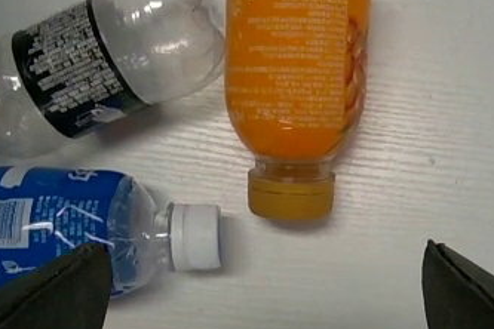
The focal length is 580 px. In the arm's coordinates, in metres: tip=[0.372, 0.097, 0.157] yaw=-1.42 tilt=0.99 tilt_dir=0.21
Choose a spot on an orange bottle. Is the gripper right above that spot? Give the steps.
Orange bottle: at (297, 65)
Going straight down, the gripper lands at: (304, 255)
Offset right in the picture ~ 0.001 m
Offset up in the picture ~ 0.076 m
Picture right, in the arm's axes = (cos(yaw), sin(yaw)) = (cos(-1.42), sin(-1.42)) = (0.150, -0.989)
Picture up, in the arm's axes = (-sin(yaw), cos(yaw)) = (0.989, 0.150)
Move = offset right * picture right + offset up * picture up = 0.001 * (0.150, -0.989) + 0.076 * (0.989, 0.150) = (0.075, 0.010) m
New position = tip + move = (0.372, 0.097) + (0.075, 0.010) = (0.447, 0.107) m
Length of the move = sqrt(0.075**2 + 0.010**2) = 0.076 m
Lined up (within 0.02 m)? 0.076 >= 0.02, so no
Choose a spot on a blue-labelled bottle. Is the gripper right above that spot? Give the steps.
Blue-labelled bottle: at (37, 228)
Going straight down, the gripper lands at: (304, 255)
Offset right in the picture ~ -0.107 m
Offset up in the picture ~ 0.010 m
Picture right, in the arm's axes = (cos(yaw), sin(yaw)) = (cos(-1.42), sin(-1.42)) = (0.150, -0.989)
Picture up, in the arm's axes = (-sin(yaw), cos(yaw)) = (0.989, 0.150)
Move = offset right * picture right + offset up * picture up = -0.107 * (0.150, -0.989) + 0.010 * (0.989, 0.150) = (-0.006, 0.107) m
New position = tip + move = (0.372, 0.097) + (-0.006, 0.107) = (0.366, 0.204) m
Length of the move = sqrt((-0.006)**2 + 0.107**2) = 0.107 m
Lined up (within 0.02 m)? 0.107 >= 0.02, so no
